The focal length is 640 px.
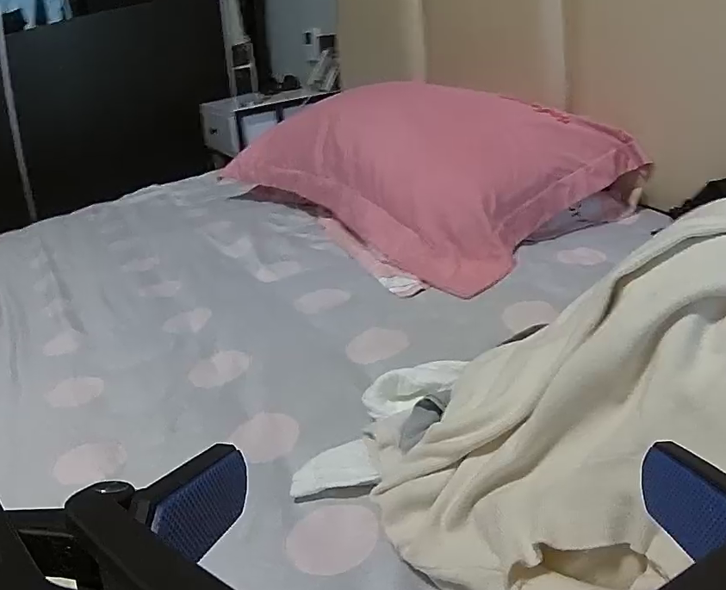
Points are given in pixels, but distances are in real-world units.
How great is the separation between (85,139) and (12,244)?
1.172 meters

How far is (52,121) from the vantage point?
227.3 cm

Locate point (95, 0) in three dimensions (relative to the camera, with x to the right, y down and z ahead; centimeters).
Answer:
(-110.0, -115.1, 220.3)

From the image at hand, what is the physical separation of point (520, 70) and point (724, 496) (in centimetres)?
120.3

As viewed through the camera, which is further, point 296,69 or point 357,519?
point 296,69

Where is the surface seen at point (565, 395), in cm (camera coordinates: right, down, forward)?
(11.9, 6.0, 36.3)

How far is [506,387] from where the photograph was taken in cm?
44.2

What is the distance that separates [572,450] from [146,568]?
328mm

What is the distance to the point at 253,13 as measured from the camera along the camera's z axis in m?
2.542

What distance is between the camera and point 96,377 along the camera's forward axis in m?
0.711

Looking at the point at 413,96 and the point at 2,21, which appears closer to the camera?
the point at 413,96

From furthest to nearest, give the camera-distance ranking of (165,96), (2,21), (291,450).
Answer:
(165,96), (2,21), (291,450)

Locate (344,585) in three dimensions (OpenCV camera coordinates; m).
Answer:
(-0.017, 0.192, 0.396)

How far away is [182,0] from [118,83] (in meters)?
0.424

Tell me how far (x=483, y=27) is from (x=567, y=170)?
0.483 m

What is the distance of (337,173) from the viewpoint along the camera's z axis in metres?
1.071

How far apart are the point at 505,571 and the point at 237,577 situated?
196mm

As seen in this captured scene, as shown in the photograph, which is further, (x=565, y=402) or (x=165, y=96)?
(x=165, y=96)

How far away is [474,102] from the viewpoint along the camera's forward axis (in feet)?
3.421

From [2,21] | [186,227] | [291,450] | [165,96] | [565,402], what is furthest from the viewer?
[165,96]

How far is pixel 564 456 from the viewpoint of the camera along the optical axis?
0.362 meters

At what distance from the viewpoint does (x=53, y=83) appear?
2.229 metres

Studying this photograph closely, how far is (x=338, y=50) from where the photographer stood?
1.814 meters
